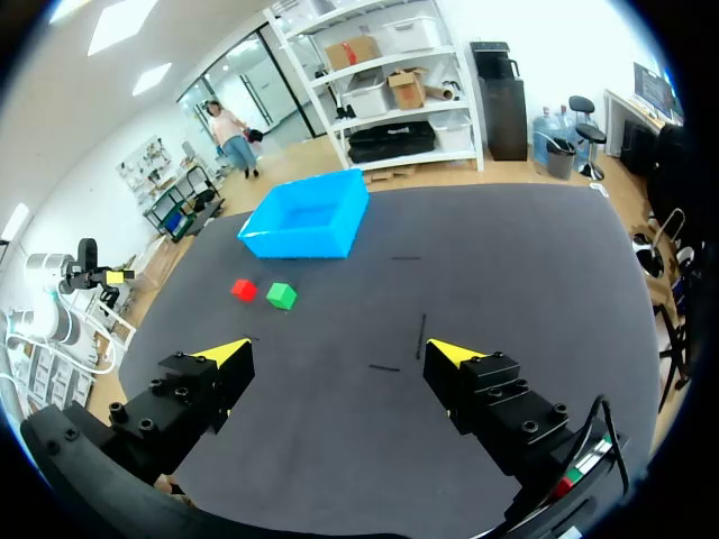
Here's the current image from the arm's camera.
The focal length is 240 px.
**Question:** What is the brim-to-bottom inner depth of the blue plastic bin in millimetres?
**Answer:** 72

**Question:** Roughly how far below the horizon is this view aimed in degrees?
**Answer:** 46

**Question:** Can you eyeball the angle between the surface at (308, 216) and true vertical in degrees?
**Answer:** 85

